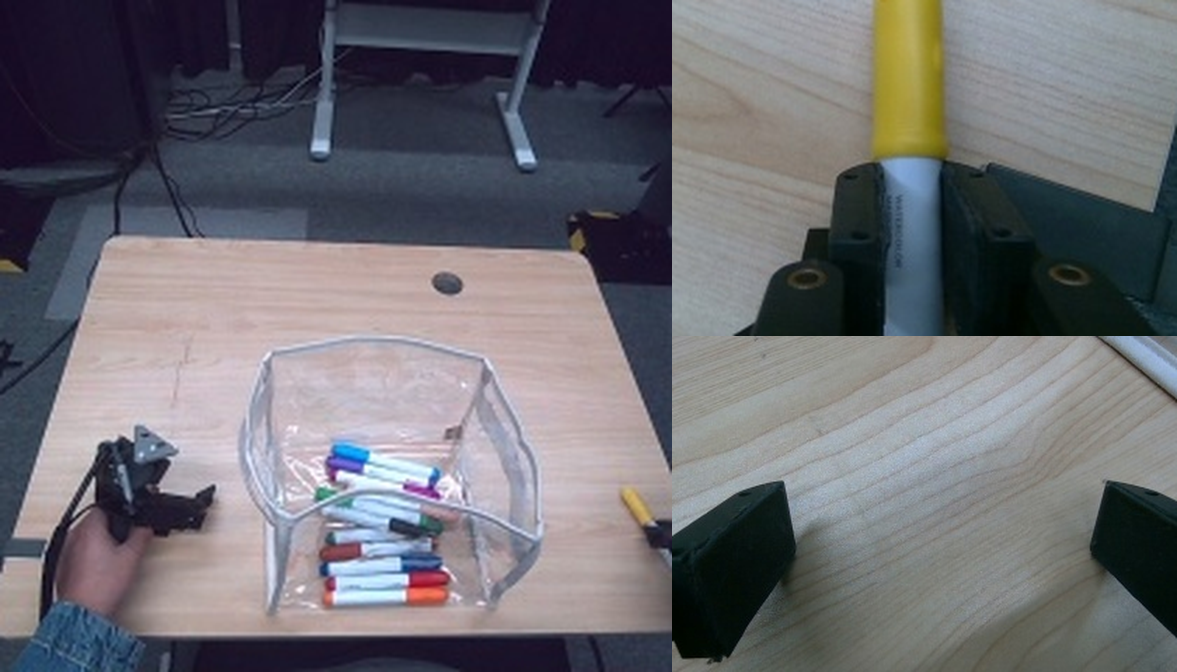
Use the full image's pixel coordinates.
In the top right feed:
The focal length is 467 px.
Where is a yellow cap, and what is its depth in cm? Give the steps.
Position in the image: (910, 50)
Edges: (874, 60), (942, 60)
Size in pixels = 942 - 874 = 68 px
Physical size ≈ 1.3 cm
Depth = focal length · physical size / size in pixels = 467 · 1.3 / 68 = 8.9 cm
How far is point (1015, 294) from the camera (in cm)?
7.2
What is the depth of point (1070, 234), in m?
0.11
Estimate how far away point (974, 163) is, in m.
0.12
